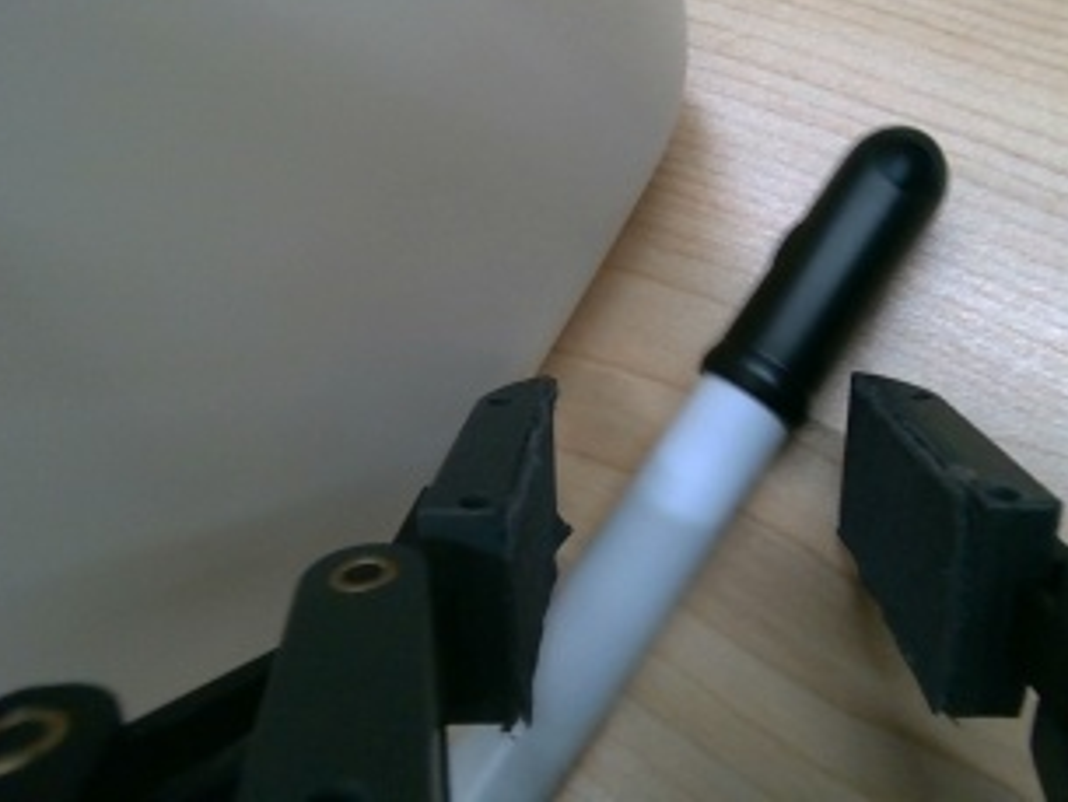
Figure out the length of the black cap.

~3.8 cm

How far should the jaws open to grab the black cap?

~1.2 cm

